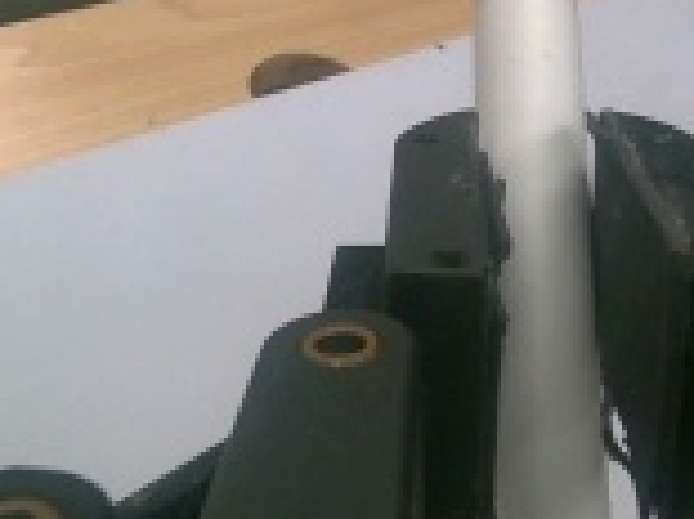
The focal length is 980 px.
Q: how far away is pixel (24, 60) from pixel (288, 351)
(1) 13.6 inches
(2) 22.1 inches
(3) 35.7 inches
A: 1
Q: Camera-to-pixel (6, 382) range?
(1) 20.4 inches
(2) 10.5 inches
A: 2
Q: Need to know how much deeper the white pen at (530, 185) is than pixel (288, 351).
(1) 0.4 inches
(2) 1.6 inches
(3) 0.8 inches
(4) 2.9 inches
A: 2
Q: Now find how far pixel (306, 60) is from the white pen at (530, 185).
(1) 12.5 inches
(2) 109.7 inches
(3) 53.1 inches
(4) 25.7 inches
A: 1
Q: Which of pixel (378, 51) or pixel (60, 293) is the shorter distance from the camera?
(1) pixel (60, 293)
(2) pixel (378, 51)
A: 1
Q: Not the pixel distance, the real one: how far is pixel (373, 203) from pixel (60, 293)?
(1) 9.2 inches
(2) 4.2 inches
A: 2
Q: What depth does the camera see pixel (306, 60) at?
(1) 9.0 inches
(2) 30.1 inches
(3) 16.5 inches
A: 3
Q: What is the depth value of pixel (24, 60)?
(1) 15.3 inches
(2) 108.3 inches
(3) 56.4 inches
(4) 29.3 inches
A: 1
